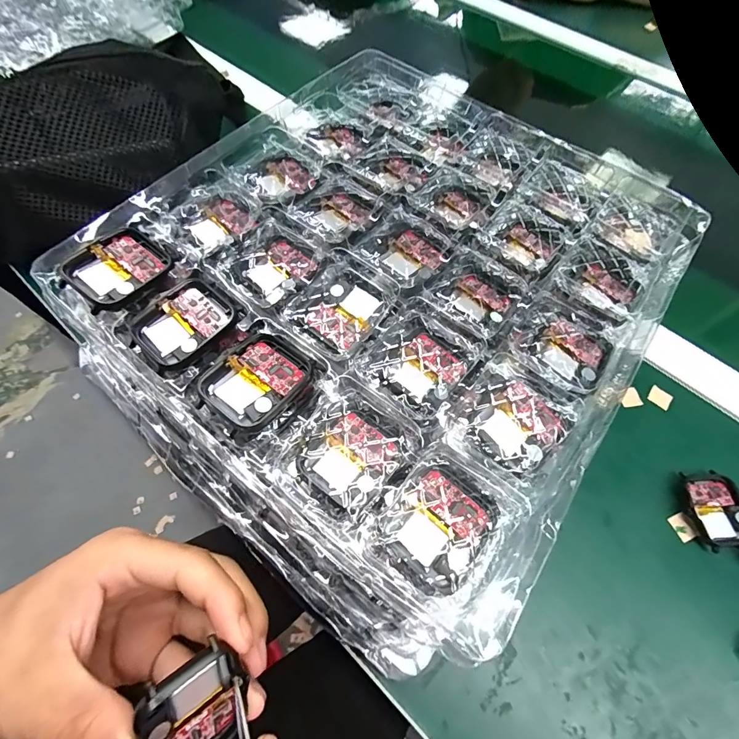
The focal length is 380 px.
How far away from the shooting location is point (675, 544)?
244 millimetres

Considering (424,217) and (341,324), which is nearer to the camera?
(341,324)

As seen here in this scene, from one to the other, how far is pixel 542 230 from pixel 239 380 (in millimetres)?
193

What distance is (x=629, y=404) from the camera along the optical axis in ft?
0.948

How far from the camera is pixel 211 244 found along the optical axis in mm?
213

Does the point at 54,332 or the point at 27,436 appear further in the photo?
the point at 54,332

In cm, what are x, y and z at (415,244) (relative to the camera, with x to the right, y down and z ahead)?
(2.8, -7.6, 22.8)

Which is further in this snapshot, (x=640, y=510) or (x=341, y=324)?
(x=640, y=510)

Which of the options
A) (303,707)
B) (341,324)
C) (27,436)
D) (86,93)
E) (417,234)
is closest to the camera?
(341,324)

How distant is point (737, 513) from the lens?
0.808 feet

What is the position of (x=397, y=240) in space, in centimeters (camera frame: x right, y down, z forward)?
(1.7, -7.7, 22.6)

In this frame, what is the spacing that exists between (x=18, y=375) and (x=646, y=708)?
1.369 m

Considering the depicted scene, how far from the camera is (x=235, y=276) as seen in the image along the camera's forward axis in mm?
208

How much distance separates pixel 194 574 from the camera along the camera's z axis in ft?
0.540

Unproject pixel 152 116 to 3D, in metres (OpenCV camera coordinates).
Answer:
(-0.176, -0.206, 0.308)

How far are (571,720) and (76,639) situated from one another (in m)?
0.245

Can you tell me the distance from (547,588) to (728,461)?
0.166 m

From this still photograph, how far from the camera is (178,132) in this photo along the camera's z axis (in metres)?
0.322

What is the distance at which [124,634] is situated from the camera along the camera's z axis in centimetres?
18.4

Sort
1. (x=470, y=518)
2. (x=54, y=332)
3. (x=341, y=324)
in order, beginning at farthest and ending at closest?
(x=54, y=332) > (x=341, y=324) > (x=470, y=518)

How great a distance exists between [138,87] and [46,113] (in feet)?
0.228

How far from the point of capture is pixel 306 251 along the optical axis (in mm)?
218

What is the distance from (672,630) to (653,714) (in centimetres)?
4.5
